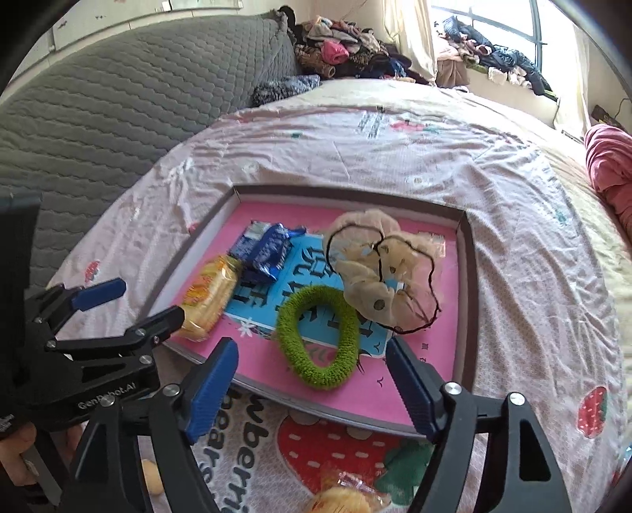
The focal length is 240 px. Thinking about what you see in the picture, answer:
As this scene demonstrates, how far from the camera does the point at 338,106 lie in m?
0.558

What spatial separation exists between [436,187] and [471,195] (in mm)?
52

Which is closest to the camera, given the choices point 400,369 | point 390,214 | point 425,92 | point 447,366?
point 400,369

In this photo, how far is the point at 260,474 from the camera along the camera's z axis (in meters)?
0.134

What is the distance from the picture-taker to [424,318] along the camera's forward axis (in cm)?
17.1

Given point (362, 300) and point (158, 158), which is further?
point (158, 158)

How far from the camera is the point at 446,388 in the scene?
7.1cm

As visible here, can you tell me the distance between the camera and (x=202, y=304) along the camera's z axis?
19.7 centimetres

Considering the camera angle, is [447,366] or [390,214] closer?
[447,366]

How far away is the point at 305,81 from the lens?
0.918m

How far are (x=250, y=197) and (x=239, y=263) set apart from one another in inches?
5.11

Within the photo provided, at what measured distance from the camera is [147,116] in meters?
0.496

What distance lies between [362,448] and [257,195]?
0.313 meters

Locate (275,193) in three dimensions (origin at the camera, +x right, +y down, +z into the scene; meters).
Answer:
(-0.050, -0.108, 0.305)

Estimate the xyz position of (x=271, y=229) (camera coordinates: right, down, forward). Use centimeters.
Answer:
(-4.4, -4.8, 24.8)

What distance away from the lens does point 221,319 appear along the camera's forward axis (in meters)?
0.222

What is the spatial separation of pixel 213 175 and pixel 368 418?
1.471 feet

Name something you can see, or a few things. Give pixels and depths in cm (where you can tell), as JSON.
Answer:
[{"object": "green hair band", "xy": [318, 336]}, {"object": "cream scrunchie", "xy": [381, 272], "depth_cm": 18.4}]
